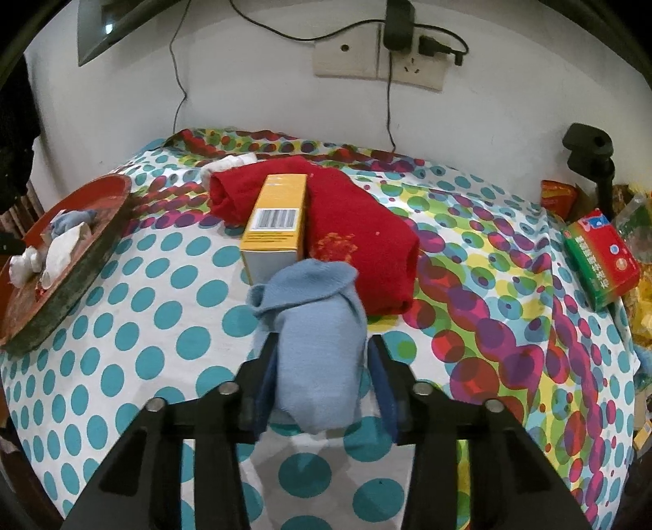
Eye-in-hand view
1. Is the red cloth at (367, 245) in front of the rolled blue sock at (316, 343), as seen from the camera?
no
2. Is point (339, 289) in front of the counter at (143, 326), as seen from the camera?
yes
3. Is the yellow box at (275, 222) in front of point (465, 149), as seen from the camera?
yes
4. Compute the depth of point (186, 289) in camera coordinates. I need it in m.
Depth: 0.167 meters.
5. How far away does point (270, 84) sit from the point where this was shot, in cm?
28.6 centimeters.
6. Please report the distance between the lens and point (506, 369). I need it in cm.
Around 12.1 centimeters.
